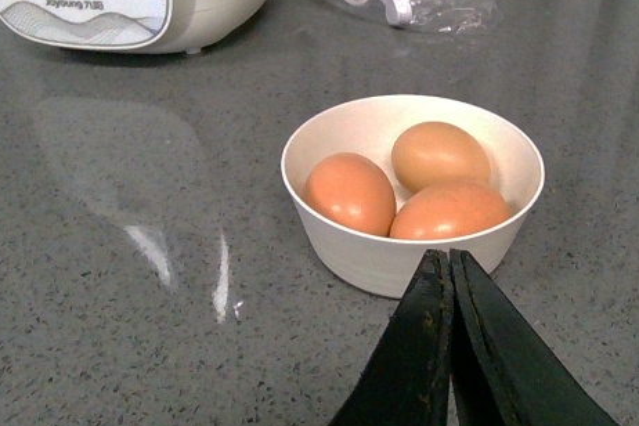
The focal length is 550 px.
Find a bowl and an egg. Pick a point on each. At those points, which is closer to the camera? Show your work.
Bowl: at (378, 266), depth: about 22.0 cm
Egg: at (433, 152), depth: about 27.3 cm
Comparison: 22.0 < 27.3
Closer to the camera: bowl
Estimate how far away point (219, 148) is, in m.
0.344
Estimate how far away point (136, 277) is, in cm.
25.1
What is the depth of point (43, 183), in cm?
31.0
